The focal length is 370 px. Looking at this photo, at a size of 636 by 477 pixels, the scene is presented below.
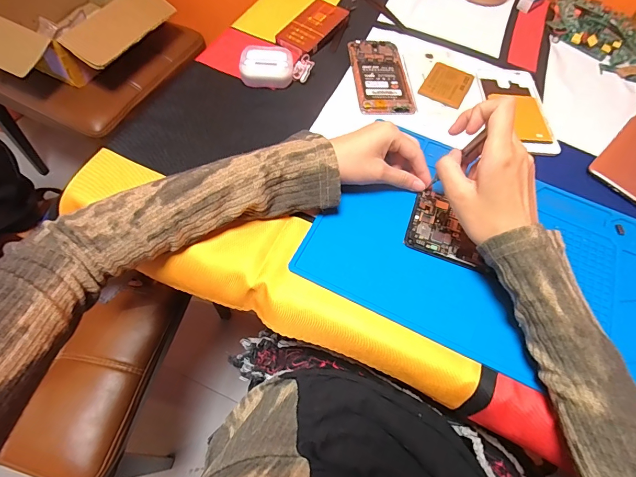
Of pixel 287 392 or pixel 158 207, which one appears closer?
pixel 158 207

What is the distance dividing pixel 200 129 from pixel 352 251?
0.229m

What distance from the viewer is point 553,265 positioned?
11.27 inches

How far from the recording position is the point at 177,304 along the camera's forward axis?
2.085 ft

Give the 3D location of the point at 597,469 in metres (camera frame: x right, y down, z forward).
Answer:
(0.193, 0.160, 0.251)

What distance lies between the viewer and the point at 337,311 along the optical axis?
33.1cm

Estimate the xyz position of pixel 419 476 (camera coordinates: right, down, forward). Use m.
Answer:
(0.087, 0.204, 0.312)

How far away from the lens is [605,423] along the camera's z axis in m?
0.250

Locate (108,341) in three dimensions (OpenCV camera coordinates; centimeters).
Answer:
(-35.0, 17.1, 61.0)

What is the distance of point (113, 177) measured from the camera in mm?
419

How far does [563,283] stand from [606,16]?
1.769 feet

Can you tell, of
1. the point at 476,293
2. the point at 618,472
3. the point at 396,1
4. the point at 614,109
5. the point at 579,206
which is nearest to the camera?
the point at 618,472

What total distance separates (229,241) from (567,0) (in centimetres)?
65.5

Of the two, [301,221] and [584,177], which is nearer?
[301,221]

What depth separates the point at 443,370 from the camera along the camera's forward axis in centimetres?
31.0

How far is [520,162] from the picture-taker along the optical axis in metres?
0.284

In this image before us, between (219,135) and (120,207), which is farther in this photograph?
(219,135)

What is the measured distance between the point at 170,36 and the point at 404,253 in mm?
937

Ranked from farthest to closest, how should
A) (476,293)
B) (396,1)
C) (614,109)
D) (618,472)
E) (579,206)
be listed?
(396,1)
(614,109)
(579,206)
(476,293)
(618,472)

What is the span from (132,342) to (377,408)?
460 mm

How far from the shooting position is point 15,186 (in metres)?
0.475

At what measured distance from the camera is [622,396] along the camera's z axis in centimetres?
25.2

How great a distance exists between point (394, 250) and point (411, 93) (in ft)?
0.742
